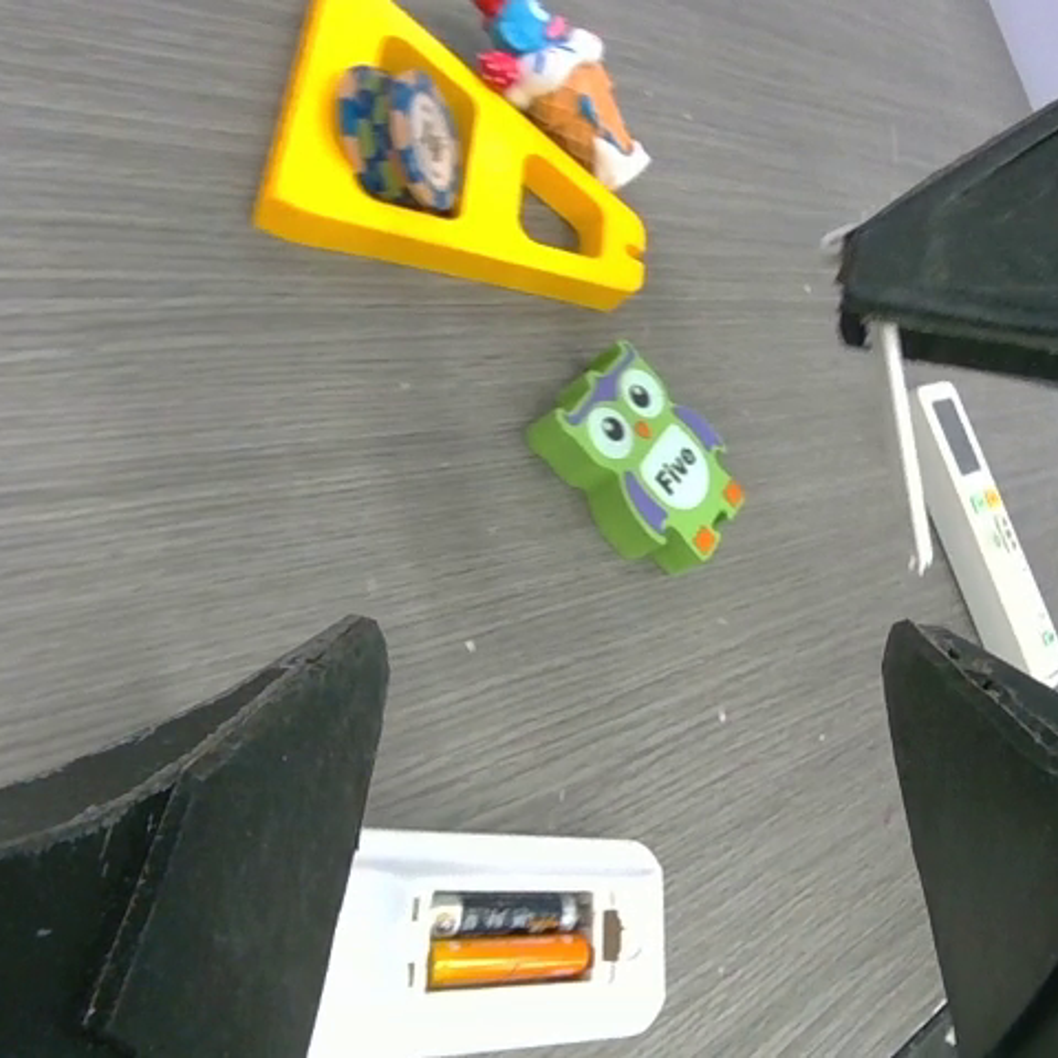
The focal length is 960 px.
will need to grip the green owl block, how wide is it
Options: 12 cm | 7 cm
7 cm
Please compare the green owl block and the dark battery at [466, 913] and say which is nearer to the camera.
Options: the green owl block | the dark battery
the dark battery
